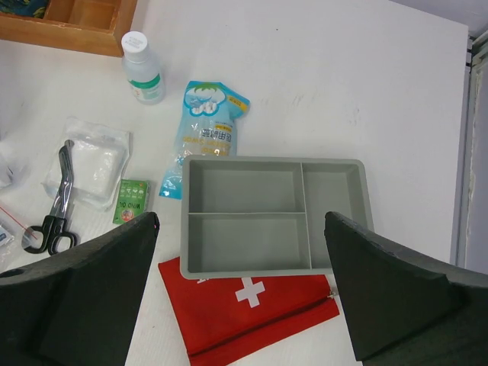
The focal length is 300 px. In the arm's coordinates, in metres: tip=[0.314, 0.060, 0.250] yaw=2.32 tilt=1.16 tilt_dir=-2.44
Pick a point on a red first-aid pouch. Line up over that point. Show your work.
Red first-aid pouch: at (229, 318)
Spot straight below the gripper: (221, 247)
Gap right in the picture ≈ 0.010 m
Gap up in the picture ≈ -0.083 m
Picture right, in the arm's axes = (cos(yaw), sin(yaw)) = (cos(2.32), sin(2.32)) = (-0.681, 0.732)
Picture up, in the arm's axes = (-sin(yaw), cos(yaw)) = (-0.732, -0.681)
Move = gap right × picture right + gap up × picture up = 0.010 × (-0.681, 0.732) + (-0.083) × (-0.732, -0.681) = (0.054, 0.064) m
Target = tip + move = (0.314, 0.060) + (0.054, 0.064) = (0.368, 0.124) m
Length of the move = √(0.054² + 0.064²) = 0.084 m
Lined up before moving (within 0.02 m)? 0.084 ≥ 0.02, so no
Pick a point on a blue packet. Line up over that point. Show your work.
Blue packet: at (207, 131)
Spot straight below the gripper: (221, 247)
Gap right in the picture ≈ -0.022 m
Gap up in the picture ≈ 0.151 m
Picture right, in the arm's axes = (cos(yaw), sin(yaw)) = (cos(2.32), sin(2.32)) = (-0.681, 0.732)
Picture up, in the arm's axes = (-sin(yaw), cos(yaw)) = (-0.732, -0.681)
Move = gap right × picture right + gap up × picture up = -0.022 × (-0.681, 0.732) + 0.151 × (-0.732, -0.681) = (-0.096, -0.119) m
Target = tip + move = (0.314, 0.060) + (-0.096, -0.119) = (0.218, -0.059) m
Length of the move = √((-0.096)² + (-0.119)²) = 0.153 m
Lined up before moving (within 0.02 m)? 0.153 ≥ 0.02, so no
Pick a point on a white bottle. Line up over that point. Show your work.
White bottle: at (139, 62)
Spot straight below the gripper: (221, 247)
Gap right in the picture ≈ -0.101 m
Gap up in the picture ≈ 0.204 m
Picture right, in the arm's axes = (cos(yaw), sin(yaw)) = (cos(2.32), sin(2.32)) = (-0.681, 0.732)
Picture up, in the arm's axes = (-sin(yaw), cos(yaw)) = (-0.732, -0.681)
Move = gap right × picture right + gap up × picture up = -0.101 × (-0.681, 0.732) + 0.204 × (-0.732, -0.681) = (-0.081, -0.213) m
Target = tip + move = (0.314, 0.060) + (-0.081, -0.213) = (0.233, -0.153) m
Length of the move = √((-0.081)² + (-0.213)²) = 0.228 m
Lined up before moving (within 0.02 m)? 0.228 ≥ 0.02, so no
